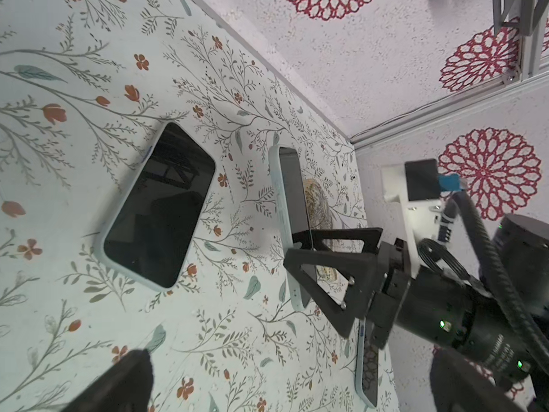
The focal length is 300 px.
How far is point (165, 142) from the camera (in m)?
0.284
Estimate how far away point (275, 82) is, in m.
0.516
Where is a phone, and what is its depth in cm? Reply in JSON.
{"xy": [142, 244], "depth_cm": 24.1}
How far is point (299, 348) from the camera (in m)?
0.386
